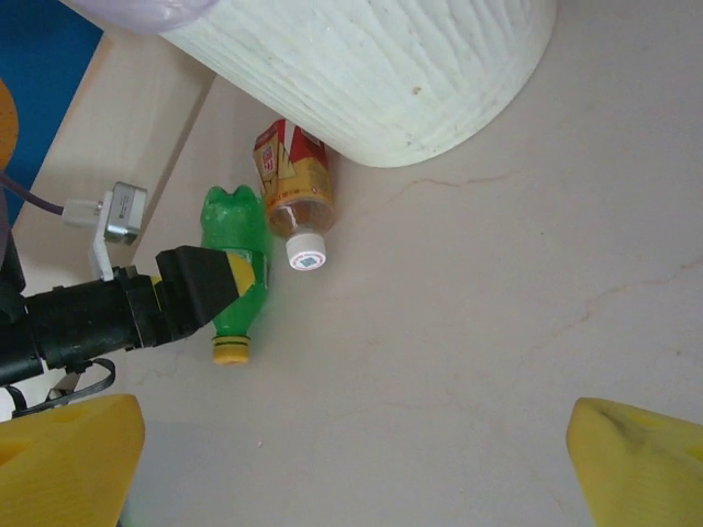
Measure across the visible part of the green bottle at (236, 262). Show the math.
Physical size ≈ 15.7 cm
Endpoints: (236, 190), (236, 363)
Size in the image = 363 - 190 = 173 px
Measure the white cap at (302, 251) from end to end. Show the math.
Physical size ≈ 2.8 cm
Endpoints: (288, 254), (324, 248)
Size in the image = √((324 - 288)² + (254 - 248)²) = 36 px
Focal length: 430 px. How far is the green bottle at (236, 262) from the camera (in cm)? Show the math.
Depth = focal length · physical size / size in the image = 430 · 15.7 / 173 = 39.0 cm
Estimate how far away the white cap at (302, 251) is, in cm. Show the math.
Depth = focal length · physical size / size in the image = 430 · 2.8 / 36 = 33.4 cm
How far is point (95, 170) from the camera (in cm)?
59.1
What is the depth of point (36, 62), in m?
0.516
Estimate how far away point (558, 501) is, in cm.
21.9
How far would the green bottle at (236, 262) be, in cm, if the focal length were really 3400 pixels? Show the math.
Depth = focal length · physical size / size in the image = 3400 · 15.7 / 173 = 308.6 cm
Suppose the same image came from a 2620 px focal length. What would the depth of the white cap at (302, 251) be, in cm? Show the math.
Depth = focal length · physical size / size in the image = 2620 · 2.8 / 36 = 203.8 cm
